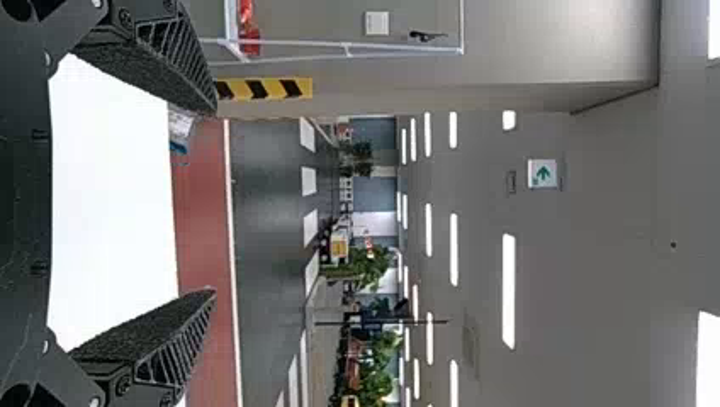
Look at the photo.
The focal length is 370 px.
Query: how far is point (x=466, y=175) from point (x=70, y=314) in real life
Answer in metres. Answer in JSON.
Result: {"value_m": 5.85}
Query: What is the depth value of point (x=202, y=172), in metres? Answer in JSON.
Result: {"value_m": 2.53}
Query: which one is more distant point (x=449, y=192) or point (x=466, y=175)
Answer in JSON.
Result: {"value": "point (x=449, y=192)"}
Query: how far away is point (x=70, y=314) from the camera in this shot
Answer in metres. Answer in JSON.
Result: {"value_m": 0.33}
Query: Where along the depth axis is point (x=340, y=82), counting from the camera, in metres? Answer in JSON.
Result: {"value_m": 2.02}
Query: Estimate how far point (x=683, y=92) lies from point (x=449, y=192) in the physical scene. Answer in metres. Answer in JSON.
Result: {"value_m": 5.13}
